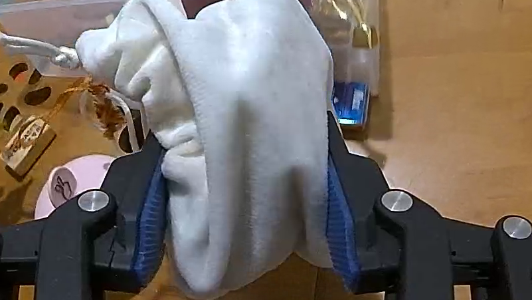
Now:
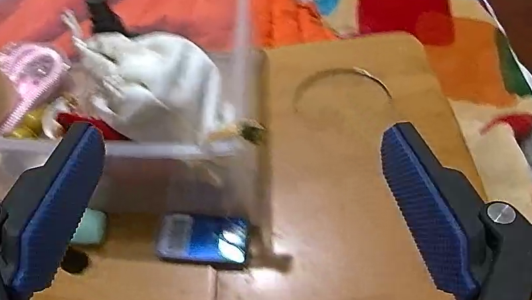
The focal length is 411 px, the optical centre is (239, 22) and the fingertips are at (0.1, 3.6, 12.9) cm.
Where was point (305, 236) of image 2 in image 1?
[422, 110]
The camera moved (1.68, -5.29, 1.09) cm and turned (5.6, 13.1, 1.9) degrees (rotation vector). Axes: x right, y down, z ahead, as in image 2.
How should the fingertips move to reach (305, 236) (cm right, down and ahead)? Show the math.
Same point in image 1: (422, 110)
Lens distortion: too large to triangulate
Estimated depth ≈ 20.1 cm
Right of the camera ≈ 3.6 cm
Down from the camera ≈ 11.7 cm
Offset = (right, down, depth) - fingertips = (3.6, 11.7, 20.1) - (0.1, 3.6, 12.9) = (3.5, 8.1, 7.2) cm
Between the fingers? no
